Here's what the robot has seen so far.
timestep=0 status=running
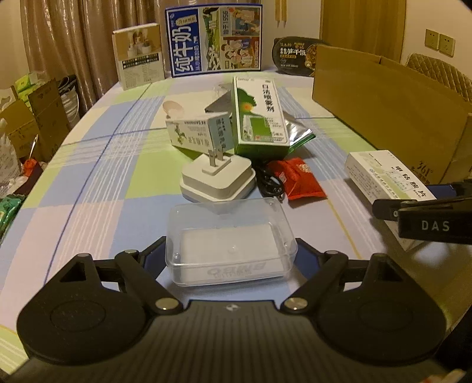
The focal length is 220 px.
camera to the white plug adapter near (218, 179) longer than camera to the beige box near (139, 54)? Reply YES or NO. NO
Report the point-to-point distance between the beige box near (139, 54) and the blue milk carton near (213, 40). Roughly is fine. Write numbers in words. twenty-one centimetres
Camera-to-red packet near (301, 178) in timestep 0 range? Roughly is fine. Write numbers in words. twenty-one centimetres
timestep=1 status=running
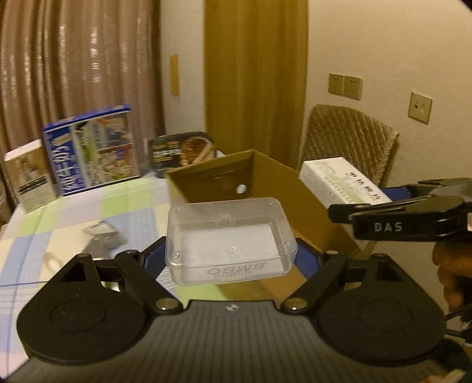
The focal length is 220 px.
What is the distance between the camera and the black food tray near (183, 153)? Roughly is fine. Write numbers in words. sixty-four centimetres
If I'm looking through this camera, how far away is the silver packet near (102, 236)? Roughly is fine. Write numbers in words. thirty-eight centimetres
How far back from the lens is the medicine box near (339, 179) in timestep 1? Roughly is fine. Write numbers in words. twenty-three centimetres
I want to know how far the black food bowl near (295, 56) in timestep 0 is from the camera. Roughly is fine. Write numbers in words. fifty-six centimetres
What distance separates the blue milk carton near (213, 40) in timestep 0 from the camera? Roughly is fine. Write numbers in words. fifty-three centimetres
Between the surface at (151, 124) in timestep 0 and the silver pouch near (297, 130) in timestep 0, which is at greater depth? the surface at (151, 124) in timestep 0
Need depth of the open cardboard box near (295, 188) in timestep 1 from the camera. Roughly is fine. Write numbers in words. forty-two centimetres
